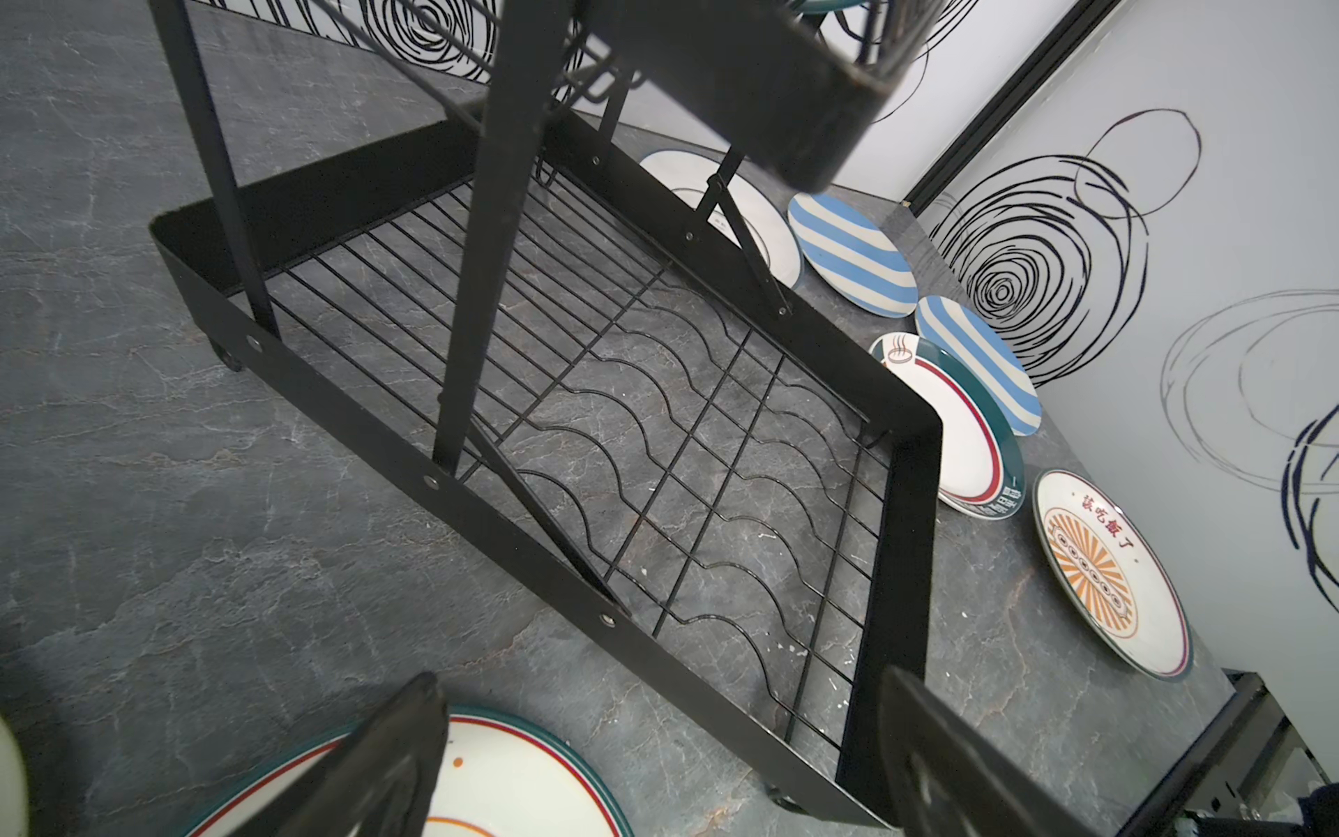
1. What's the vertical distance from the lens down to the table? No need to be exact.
Roughly 265 mm
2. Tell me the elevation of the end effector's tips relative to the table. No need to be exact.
Roughly 167 mm
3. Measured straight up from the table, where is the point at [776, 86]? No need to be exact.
Roughly 244 mm
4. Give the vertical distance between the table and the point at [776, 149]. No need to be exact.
Roughly 239 mm
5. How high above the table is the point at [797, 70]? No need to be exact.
Roughly 247 mm
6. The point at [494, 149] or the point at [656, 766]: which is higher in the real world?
The point at [494, 149]
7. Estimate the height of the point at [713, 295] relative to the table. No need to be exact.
Roughly 16 mm
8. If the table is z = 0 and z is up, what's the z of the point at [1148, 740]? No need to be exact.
Roughly 0 mm
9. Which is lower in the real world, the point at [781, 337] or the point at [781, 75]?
The point at [781, 337]
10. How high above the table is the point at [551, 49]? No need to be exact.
Roughly 227 mm
